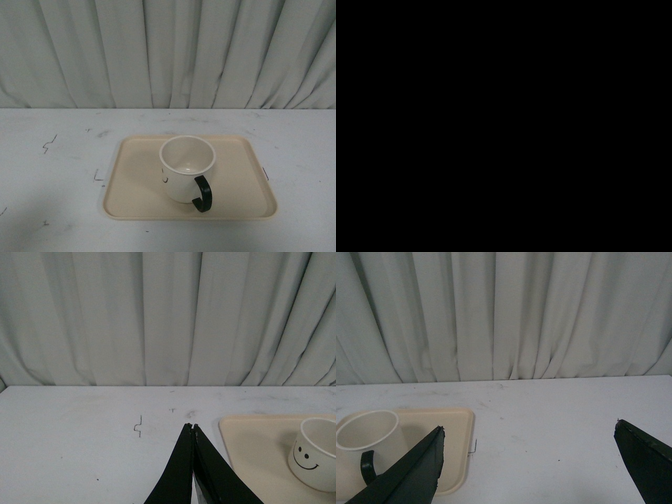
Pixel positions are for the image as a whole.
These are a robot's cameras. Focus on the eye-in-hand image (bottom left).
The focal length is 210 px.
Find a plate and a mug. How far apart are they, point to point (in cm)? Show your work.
Plate: at (252, 446), depth ~ 42.3 cm
Mug: at (314, 461), depth ~ 32.0 cm
Difference across the image ~ 5.6 cm
Depth difference = 42.3 - 32.0 = 10.3 cm
Total distance = sqrt(difference across the image**2 + depth difference**2) = sqrt(5.6**2 + 10.3**2) = 11.7 cm
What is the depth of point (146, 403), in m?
0.547
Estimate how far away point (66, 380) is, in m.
0.595
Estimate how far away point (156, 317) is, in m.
0.481
